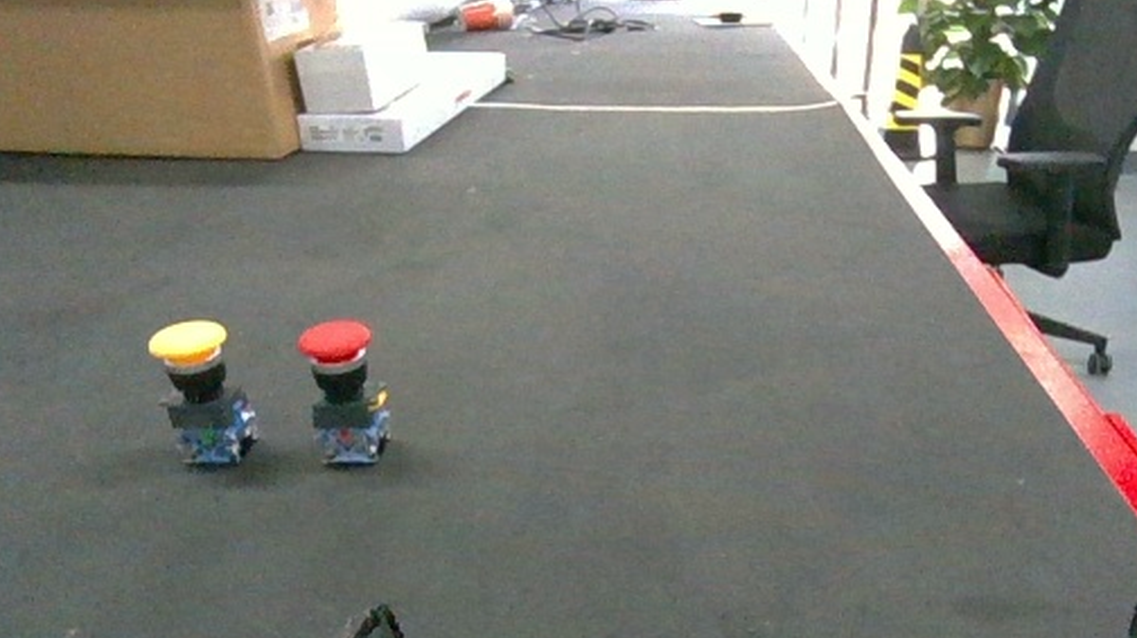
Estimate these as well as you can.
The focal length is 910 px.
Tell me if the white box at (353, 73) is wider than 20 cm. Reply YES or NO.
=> NO
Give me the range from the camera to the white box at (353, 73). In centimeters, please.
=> 111.9
